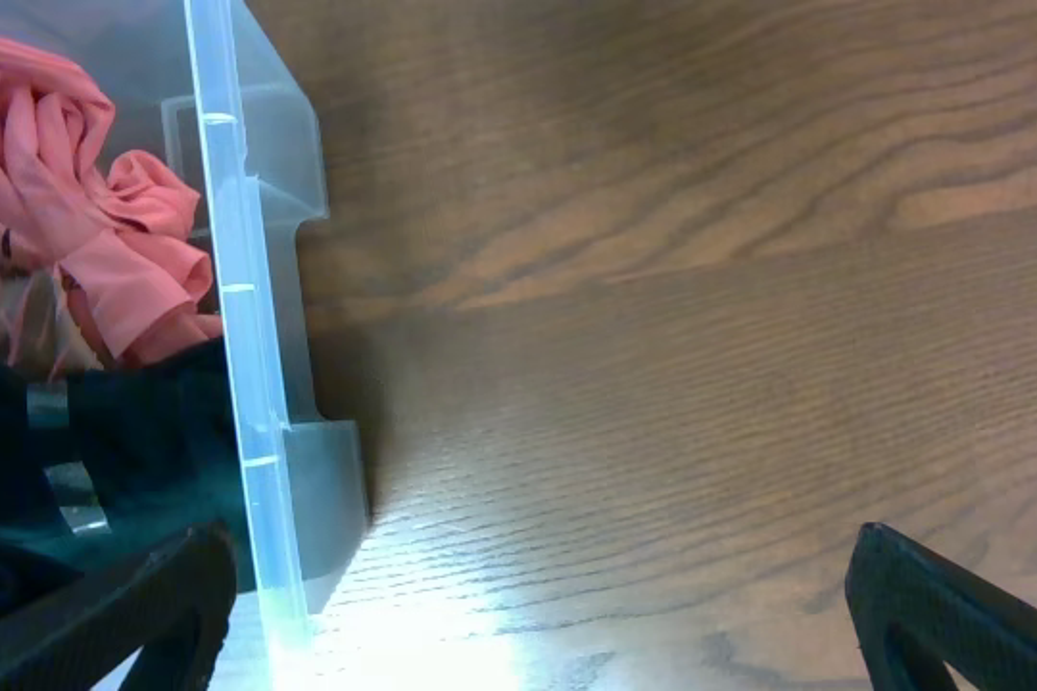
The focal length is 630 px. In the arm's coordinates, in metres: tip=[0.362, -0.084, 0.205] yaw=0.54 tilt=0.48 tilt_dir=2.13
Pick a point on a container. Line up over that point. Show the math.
Container: at (241, 135)
Spot straight below the gripper: (545, 437)
Offset right in the image ≈ -0.094 m
Offset up in the image ≈ 0.103 m
Image right, in the arm's axes = (cos(yaw), sin(yaw)) = (cos(0.54), sin(0.54)) = (0.858, 0.514)
Image up, in the arm's axes = (-sin(yaw), cos(yaw)) = (-0.514, 0.858)
Move = offset right · image right + offset up · image up = -0.094 · (0.858, 0.514) + 0.103 · (-0.514, 0.858) = (-0.134, 0.040) m
Goal = tip + move = (0.362, -0.084) + (-0.134, 0.040) = (0.228, -0.044) m
Length of the move = √((-0.134)² + 0.040²) = 0.140 m
Lined up before moving (within 0.02 m)? 0.140 ≥ 0.02, so no
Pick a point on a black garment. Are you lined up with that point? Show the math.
Black garment: at (146, 434)
Spot straight below the gripper: (545, 437)
Offset right in the image ≈ -0.150 m
Offset up in the image ≈ 0.006 m
Image right, in the arm's axes = (cos(yaw), sin(yaw)) = (cos(0.54), sin(0.54)) = (0.858, 0.514)
Image up, in the arm's axes = (-sin(yaw), cos(yaw)) = (-0.514, 0.858)
Move = offset right · image right + offset up · image up = -0.150 · (0.858, 0.514) + 0.006 · (-0.514, 0.858) = (-0.132, -0.072) m
Goal = tip + move = (0.362, -0.084) + (-0.132, -0.072) = (0.230, -0.156) m
Length of the move = √((-0.132)² + (-0.072)²) = 0.150 m
Lined up (within 0.02 m)? 0.150 ≥ 0.02, so no
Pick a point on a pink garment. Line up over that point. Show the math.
Pink garment: at (31, 212)
Spot straight below the gripper: (545, 437)
Offset right in the image ≈ -0.208 m
Offset up in the image ≈ 0.093 m
Image right, in the arm's axes = (cos(yaw), sin(yaw)) = (cos(0.54), sin(0.54)) = (0.858, 0.514)
Image up, in the arm's axes = (-sin(yaw), cos(yaw)) = (-0.514, 0.858)
Move = offset right · image right + offset up · image up = -0.208 · (0.858, 0.514) + 0.093 · (-0.514, 0.858) = (-0.226, -0.027) m
Goal = tip + move = (0.362, -0.084) + (-0.226, -0.027) = (0.136, -0.111) m
Length of the move = √((-0.226)² + (-0.027)²) = 0.228 m
Lined up before moving (within 0.02 m)? 0.228 ≥ 0.02, so no
